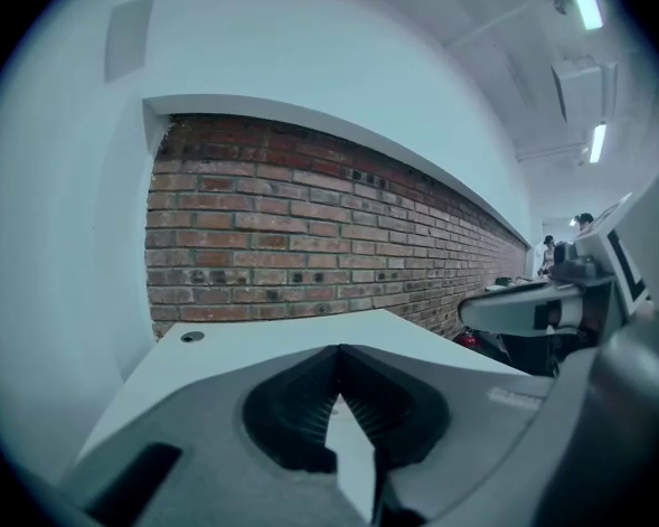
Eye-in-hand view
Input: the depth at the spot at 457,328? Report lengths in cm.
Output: 108.7 centimeters
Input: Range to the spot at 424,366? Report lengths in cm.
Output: 6.4 centimeters
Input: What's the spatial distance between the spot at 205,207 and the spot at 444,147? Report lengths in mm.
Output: 1065 millimeters
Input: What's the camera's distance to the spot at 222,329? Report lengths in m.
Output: 0.442 meters
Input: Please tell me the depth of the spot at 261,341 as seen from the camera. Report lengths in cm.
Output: 41.4 centimeters
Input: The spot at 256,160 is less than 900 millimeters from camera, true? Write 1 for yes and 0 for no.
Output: 1
